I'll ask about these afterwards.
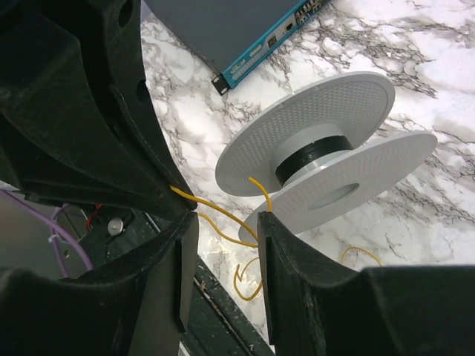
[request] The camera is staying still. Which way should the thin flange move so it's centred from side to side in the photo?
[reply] Left
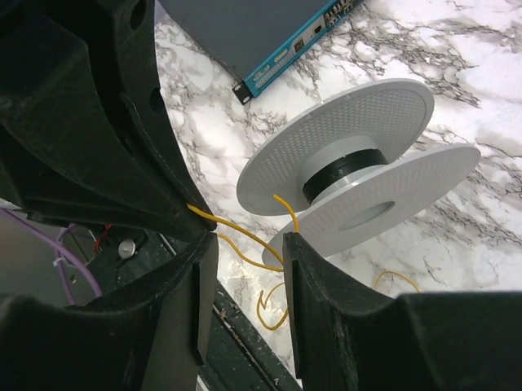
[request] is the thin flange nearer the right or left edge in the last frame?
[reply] Right
